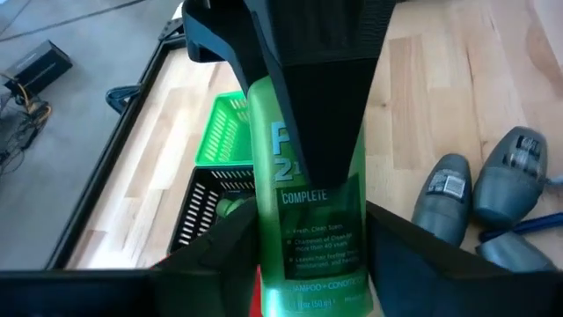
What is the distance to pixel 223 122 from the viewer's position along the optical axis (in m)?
0.401

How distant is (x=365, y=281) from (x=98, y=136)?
2442mm

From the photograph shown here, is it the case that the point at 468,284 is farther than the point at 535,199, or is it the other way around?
the point at 535,199

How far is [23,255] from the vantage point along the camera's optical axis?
1.735m

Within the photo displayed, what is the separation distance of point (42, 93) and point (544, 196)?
364.3 centimetres

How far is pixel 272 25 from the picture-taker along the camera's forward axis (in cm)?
6.4

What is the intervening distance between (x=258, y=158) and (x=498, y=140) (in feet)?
1.032

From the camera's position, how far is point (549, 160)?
0.894 ft

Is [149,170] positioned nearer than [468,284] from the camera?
No

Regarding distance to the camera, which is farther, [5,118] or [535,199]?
[5,118]

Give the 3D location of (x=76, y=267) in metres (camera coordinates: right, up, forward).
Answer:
(-0.296, -0.151, 0.402)

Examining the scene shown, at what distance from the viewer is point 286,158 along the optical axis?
8.4 cm

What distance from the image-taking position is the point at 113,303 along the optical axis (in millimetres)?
36

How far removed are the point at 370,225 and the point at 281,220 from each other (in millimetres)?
29

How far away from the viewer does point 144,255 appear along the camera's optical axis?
0.374 meters

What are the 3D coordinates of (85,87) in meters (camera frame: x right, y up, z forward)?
(-1.769, 0.656, 2.518)

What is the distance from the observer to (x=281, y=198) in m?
0.085
